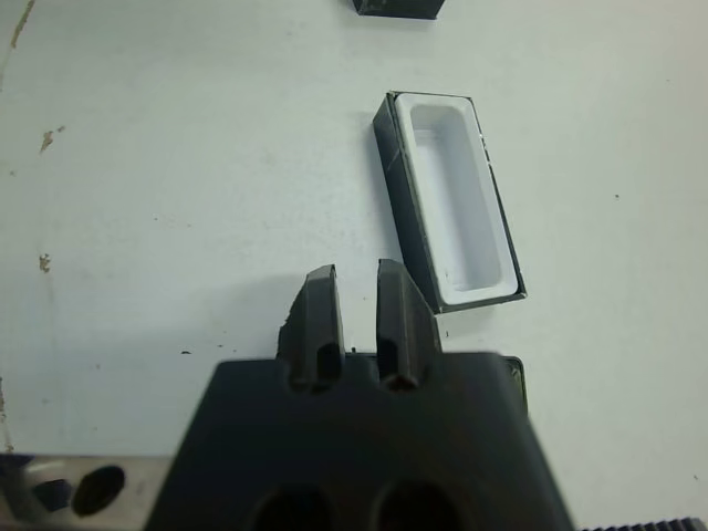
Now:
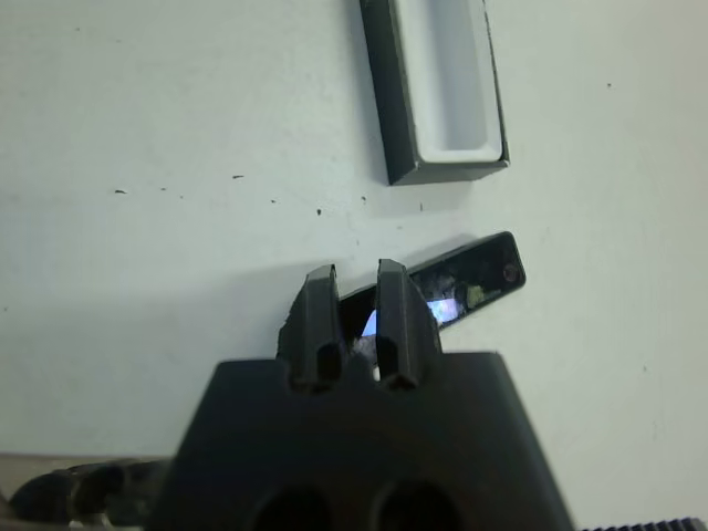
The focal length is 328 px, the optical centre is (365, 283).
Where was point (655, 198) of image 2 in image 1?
[679, 296]
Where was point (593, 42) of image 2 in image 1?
[596, 160]
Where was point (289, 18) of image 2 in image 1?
[327, 188]
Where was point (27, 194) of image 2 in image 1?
[109, 361]
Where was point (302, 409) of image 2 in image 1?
on the gripper
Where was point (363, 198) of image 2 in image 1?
hidden
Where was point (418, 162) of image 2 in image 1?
[442, 306]
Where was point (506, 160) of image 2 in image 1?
[522, 293]
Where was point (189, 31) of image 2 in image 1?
[248, 210]
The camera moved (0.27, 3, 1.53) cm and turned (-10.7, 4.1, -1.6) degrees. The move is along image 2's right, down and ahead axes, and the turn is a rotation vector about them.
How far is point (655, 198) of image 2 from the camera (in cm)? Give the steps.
Same point in image 1: (679, 296)
Lens distortion: small
With the camera's turn undone = (679, 296) rotated by (10.7, -4.1, 1.6) degrees = (639, 244)
Disparity in y = 244 - 198 = 46 px
Pixels from centre = 244 - 283 = -39 px
Depth = (focal length · move down - pixels from centre · move ahead) / disparity = (328 · 3 - (-39) · 1.53) / 46 = (984 - (-59.67)) / 46 = 1043.67 / 46 = 22.7 cm
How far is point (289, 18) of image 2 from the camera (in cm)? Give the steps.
Same point in image 1: (327, 188)
Lens distortion: small
With the camera's turn undone = (327, 188) rotated by (10.7, -4.1, 1.6) degrees = (303, 114)
Disparity in y = 114 - 18 = 96 px
Pixels from centre = 114 - 283 = -169 px
Depth = (focal length · move down - pixels from centre · move ahead) / disparity = (328 · 3 - (-169) · 1.53) / 96 = (984 - (-258.57)) / 96 = 1242.57 / 96 = 12.9 cm
